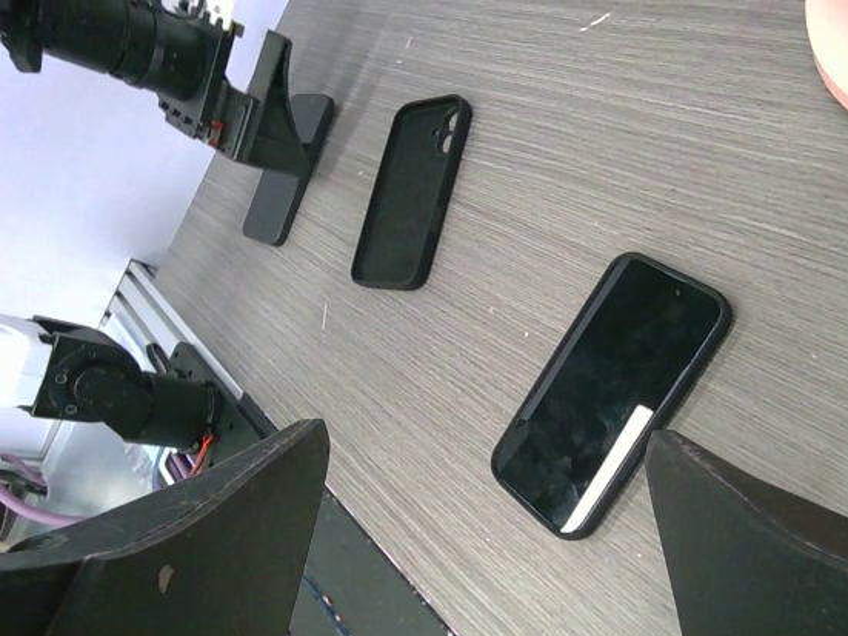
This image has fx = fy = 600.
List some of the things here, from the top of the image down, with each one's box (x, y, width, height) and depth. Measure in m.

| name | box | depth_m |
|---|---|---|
| black phone case | [351, 95, 120, 196] | 0.453 |
| black smartphone | [491, 253, 240, 286] | 0.316 |

